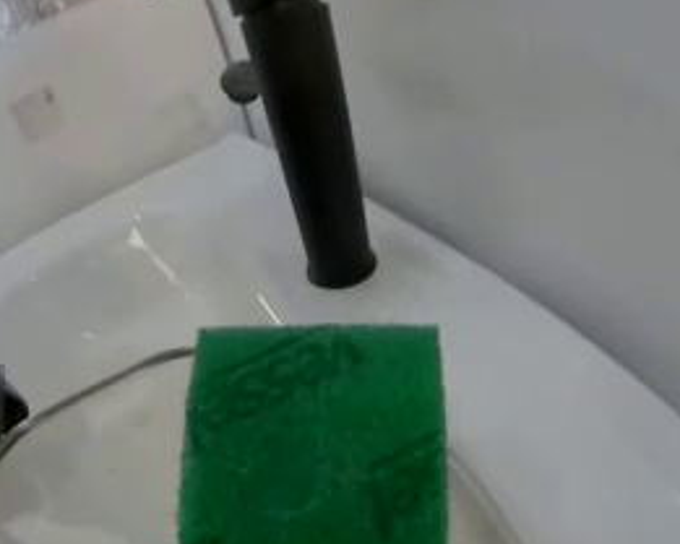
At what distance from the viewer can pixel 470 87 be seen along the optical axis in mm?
200

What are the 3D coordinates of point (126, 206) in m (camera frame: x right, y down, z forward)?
(-0.255, -0.087, 0.448)

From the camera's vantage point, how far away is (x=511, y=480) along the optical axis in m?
0.131

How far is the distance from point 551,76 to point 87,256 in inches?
17.40

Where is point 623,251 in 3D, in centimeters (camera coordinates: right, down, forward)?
(11.7, -1.3, 14.8)

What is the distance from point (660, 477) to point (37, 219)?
652mm

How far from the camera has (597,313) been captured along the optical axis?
0.543ft

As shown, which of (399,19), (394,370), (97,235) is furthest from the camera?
(97,235)

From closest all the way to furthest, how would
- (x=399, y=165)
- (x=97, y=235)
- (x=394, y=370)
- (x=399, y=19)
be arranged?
1. (x=394, y=370)
2. (x=399, y=19)
3. (x=399, y=165)
4. (x=97, y=235)

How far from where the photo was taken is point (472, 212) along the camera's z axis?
0.228m

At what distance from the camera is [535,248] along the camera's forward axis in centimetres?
19.3

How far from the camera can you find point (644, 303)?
143 millimetres

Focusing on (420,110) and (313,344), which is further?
(420,110)

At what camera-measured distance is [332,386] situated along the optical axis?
0.318 ft

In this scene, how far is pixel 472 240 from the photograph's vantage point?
0.764 ft

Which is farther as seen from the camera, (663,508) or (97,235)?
(97,235)

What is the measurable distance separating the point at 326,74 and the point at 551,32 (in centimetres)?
9.6

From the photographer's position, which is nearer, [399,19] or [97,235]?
[399,19]

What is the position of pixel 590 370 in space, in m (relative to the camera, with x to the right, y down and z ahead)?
(0.110, 0.039, 0.154)

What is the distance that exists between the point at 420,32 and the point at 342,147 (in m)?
0.090

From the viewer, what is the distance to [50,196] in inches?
18.35

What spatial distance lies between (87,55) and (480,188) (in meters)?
0.521

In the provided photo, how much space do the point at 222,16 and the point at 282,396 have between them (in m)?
0.554
